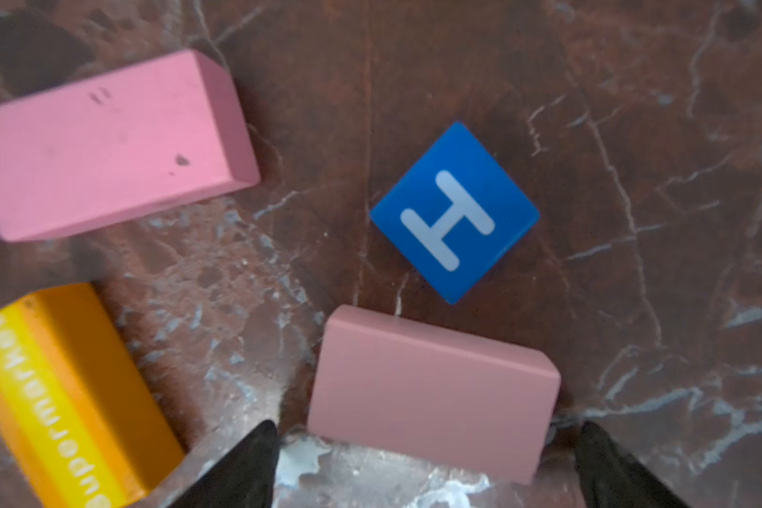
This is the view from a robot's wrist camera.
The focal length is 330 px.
the blue cube offset from gripper (L/R) - right: 0.9 centimeters
the blue cube distance along gripper axis - 1.2 centimeters
gripper line to the blue cube, vertical (wrist cam) - up: 6.0 centimeters
